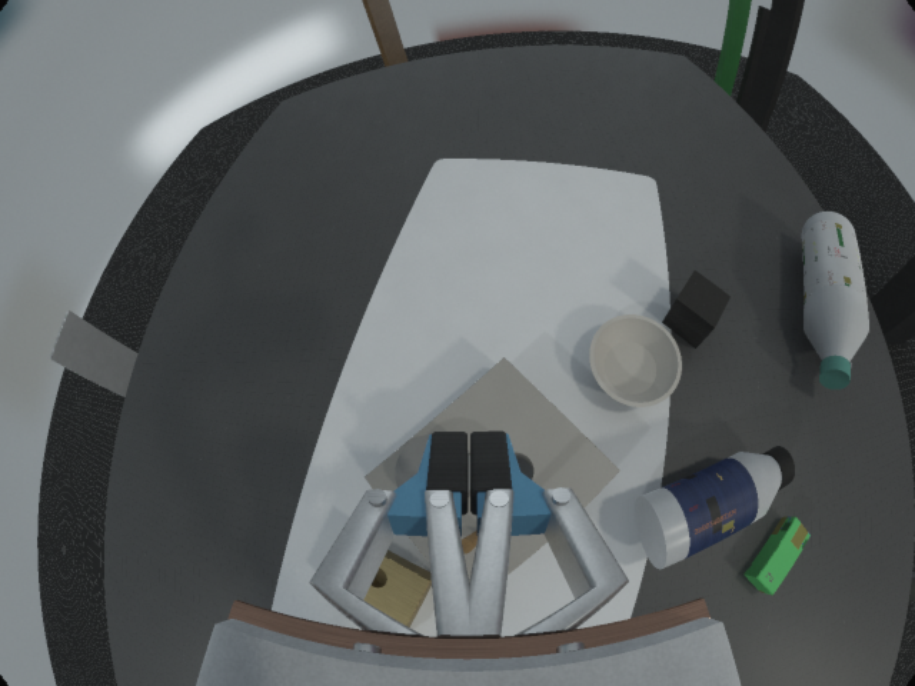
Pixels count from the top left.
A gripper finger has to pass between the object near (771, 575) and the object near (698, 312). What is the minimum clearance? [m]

0.156

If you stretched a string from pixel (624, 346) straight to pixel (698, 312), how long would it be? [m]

0.063

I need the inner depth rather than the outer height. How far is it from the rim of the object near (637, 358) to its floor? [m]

0.017

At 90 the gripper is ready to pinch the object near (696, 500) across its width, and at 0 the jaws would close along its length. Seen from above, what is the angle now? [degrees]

12

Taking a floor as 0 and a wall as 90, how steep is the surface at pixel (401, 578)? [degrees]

0

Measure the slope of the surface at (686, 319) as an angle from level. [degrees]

90

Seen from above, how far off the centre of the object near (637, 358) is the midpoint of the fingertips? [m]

0.122

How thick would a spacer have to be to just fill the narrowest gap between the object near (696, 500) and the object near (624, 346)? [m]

0.053

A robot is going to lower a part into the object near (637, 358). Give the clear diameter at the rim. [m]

0.064

